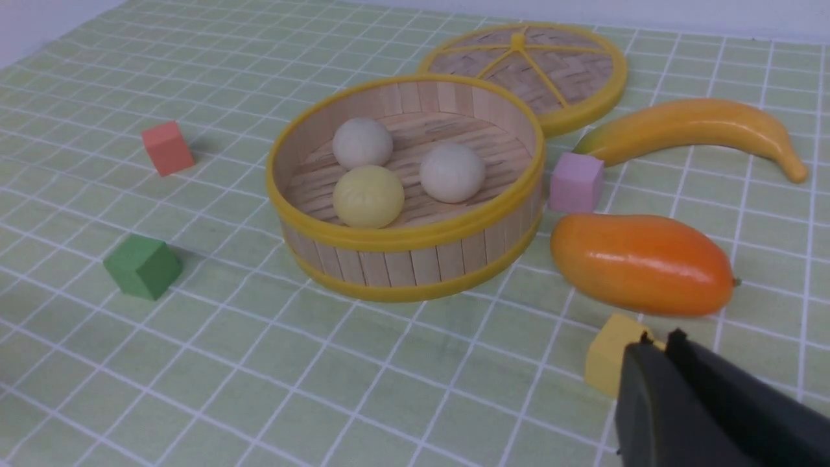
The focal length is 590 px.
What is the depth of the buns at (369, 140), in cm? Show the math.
Real size ≈ 5.1 cm
Opposite edges: (332, 146), (391, 138)
Size in pixels = √((391 − 332)² + (146 − 138)²) = 60 px
Distance = focal length × real size ÷ size in pixels = 590 × 5.1 ÷ 60 = 50.1 cm
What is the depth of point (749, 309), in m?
0.391
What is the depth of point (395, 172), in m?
0.502
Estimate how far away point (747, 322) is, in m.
0.384
